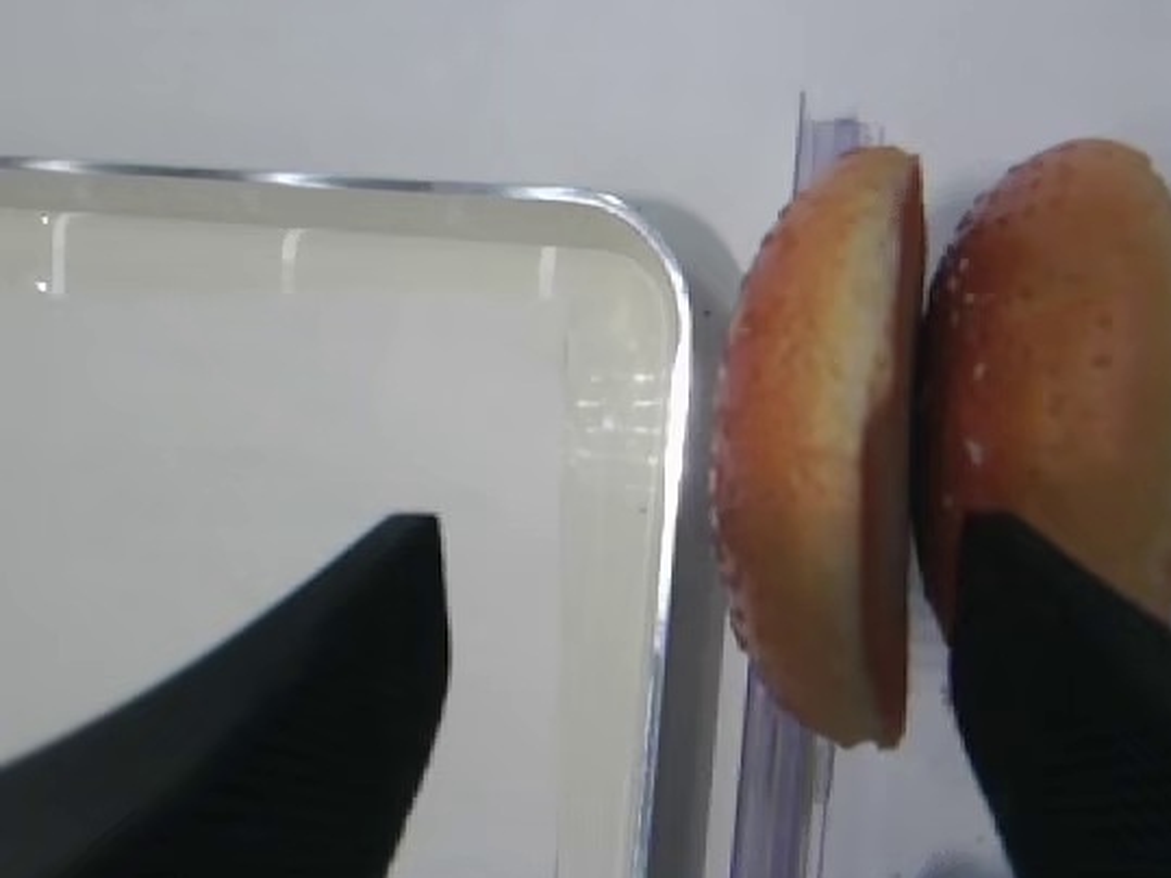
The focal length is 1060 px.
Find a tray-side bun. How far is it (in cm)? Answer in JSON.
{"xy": [809, 468], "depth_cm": 12.9}
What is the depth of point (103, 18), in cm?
28.6
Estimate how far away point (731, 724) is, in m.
0.246
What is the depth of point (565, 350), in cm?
25.4
